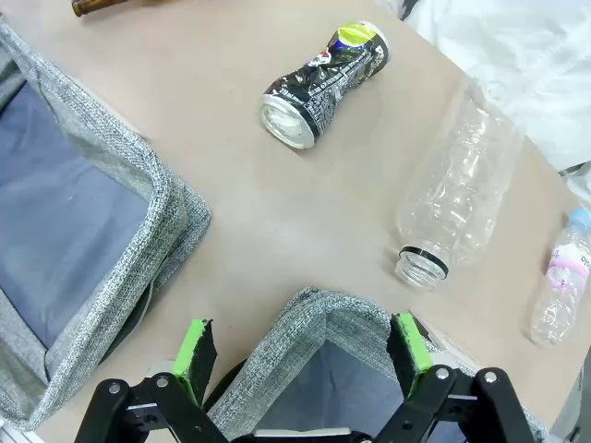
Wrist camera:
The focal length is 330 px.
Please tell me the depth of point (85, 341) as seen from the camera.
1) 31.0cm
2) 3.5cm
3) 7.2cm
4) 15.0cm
4
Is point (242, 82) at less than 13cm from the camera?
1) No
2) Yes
1
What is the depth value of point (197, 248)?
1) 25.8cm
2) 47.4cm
1
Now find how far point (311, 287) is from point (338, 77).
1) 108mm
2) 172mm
2
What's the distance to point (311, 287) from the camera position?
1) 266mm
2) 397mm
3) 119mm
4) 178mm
1
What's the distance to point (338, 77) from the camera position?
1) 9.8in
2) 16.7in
1
